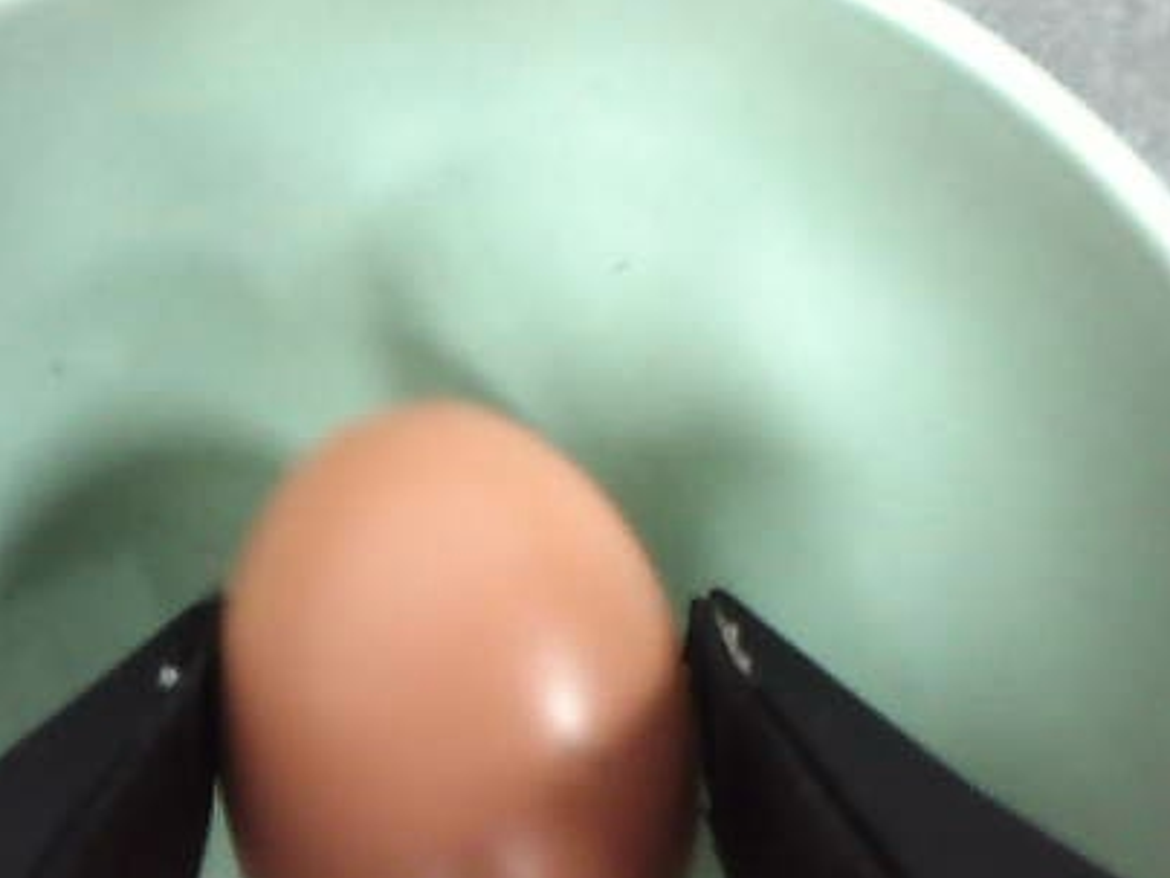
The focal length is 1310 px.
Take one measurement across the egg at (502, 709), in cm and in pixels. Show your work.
Real size ≈ 3.8 cm
Edges: (224, 709), (687, 709)
Size in pixels = 687 - 224 = 463 px
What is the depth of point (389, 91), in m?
0.124
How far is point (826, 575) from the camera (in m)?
0.142
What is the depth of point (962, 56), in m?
0.116
